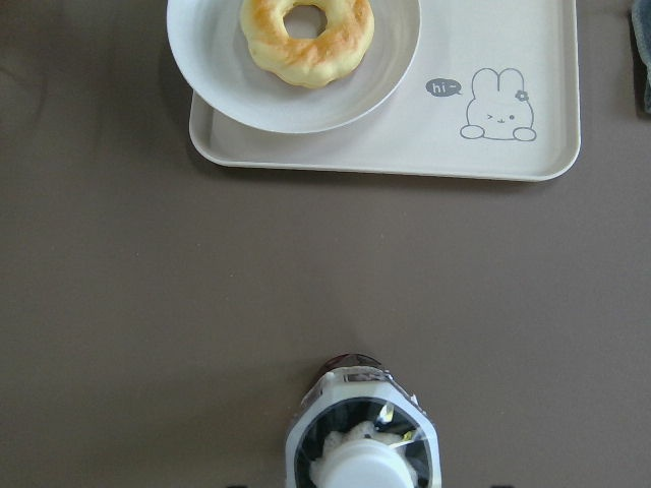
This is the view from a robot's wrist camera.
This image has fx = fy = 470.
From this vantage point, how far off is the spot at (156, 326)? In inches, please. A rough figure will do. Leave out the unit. 14
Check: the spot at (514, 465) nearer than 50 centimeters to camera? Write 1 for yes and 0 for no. 1
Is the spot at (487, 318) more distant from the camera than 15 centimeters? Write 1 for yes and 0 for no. 1
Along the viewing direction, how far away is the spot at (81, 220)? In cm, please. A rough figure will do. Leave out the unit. 38
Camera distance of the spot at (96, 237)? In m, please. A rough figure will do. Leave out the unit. 0.38
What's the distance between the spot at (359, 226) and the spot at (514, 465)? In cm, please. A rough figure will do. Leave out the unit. 21
